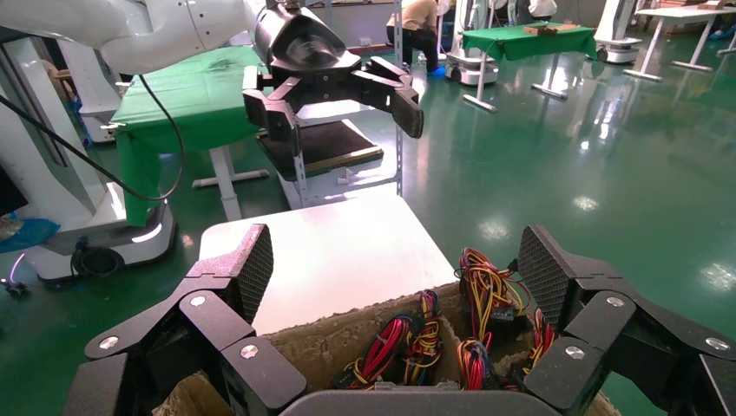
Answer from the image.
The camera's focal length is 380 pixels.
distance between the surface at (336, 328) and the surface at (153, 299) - 4.8 ft.
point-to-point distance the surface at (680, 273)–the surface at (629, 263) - 0.6 ft.
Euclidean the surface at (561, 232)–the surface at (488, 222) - 1.1 ft.
